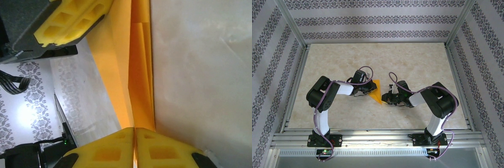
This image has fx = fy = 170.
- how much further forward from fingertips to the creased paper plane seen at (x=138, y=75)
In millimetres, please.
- 16 mm
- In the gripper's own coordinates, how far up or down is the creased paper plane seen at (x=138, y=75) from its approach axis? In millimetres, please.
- Up: 30 mm
